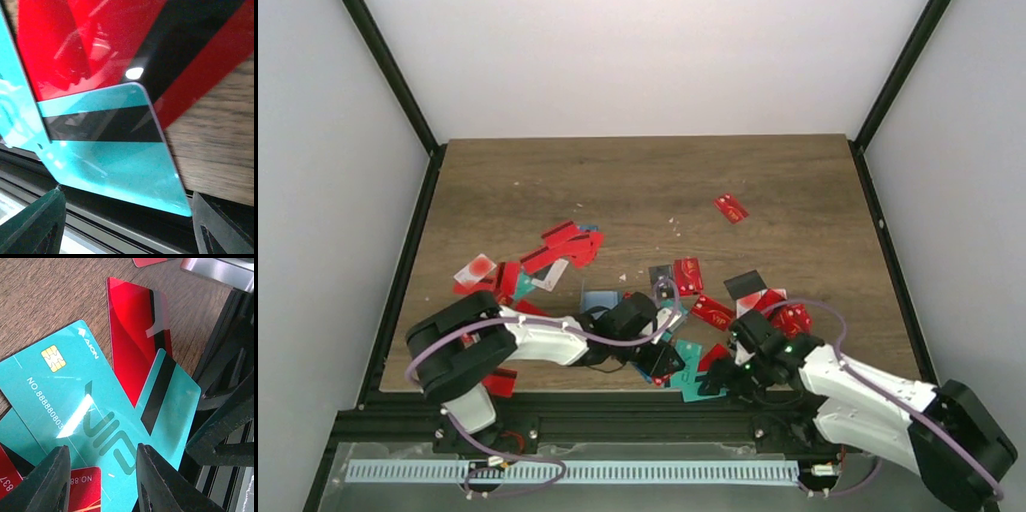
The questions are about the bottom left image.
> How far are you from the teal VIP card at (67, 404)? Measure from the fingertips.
About 3.0 cm from the teal VIP card at (67, 404).
